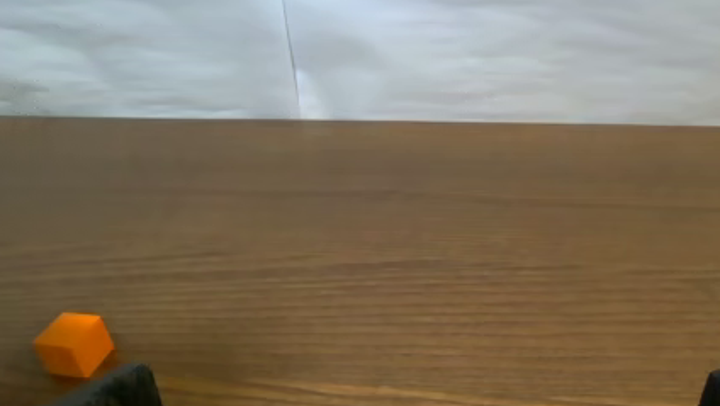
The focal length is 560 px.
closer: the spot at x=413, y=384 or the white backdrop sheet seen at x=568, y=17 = The spot at x=413, y=384
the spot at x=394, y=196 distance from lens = 49.2 centimeters
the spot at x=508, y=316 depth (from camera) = 34.8 centimeters
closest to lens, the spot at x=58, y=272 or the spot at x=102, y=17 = The spot at x=58, y=272
